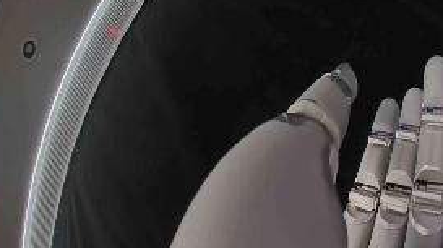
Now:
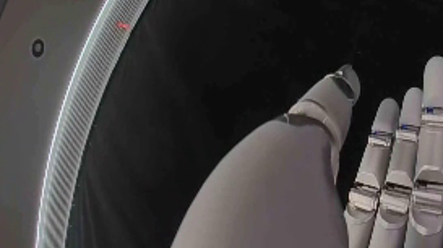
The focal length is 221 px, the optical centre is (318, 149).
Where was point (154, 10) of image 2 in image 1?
[147, 17]
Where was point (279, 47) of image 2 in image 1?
[269, 64]
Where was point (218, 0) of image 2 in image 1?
[210, 12]
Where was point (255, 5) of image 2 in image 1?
[247, 20]
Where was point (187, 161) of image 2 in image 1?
[174, 173]
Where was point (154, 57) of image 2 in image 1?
[145, 65]
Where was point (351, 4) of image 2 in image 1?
[341, 23]
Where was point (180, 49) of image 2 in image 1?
[171, 59]
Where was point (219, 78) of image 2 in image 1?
[209, 92]
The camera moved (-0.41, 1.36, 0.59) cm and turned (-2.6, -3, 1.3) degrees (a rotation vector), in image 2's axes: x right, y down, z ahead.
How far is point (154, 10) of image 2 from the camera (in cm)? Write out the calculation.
Same point in image 1: (147, 17)
Lens distortion: too large to triangulate
Depth by eye ≈ 85.8 cm
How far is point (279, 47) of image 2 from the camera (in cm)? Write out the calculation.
Same point in image 1: (269, 64)
Lens distortion: too large to triangulate
Depth by eye ≈ 64.4 cm
